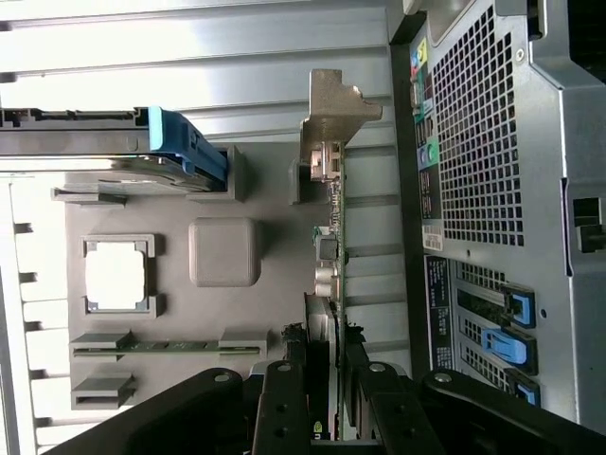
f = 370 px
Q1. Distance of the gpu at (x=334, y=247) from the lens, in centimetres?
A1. 15.9

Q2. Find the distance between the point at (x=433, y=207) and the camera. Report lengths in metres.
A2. 0.261

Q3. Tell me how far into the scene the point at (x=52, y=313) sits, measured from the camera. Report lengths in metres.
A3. 0.301

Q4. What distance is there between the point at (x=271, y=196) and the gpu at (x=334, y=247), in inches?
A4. 5.7

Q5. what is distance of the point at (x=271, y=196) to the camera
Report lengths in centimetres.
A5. 29.4

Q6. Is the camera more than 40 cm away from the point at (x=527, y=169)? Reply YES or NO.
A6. NO.

